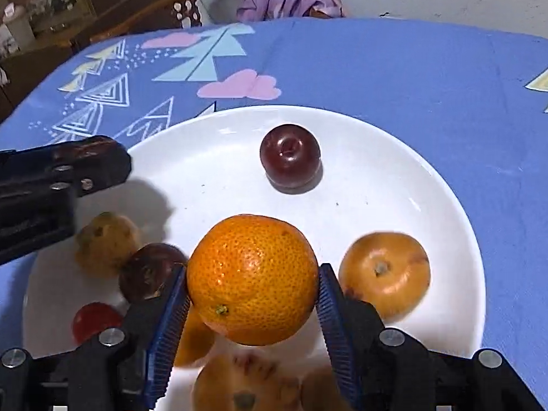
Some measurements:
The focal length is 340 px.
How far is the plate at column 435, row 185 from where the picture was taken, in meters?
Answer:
0.174 m
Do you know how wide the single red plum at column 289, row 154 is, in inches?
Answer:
1.4 in
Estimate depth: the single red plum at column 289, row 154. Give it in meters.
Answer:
0.206 m
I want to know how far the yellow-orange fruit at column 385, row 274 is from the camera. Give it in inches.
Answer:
5.5 in
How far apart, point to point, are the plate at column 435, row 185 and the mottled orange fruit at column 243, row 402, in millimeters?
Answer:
148 mm
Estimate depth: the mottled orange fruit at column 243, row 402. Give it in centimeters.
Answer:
11.6 cm
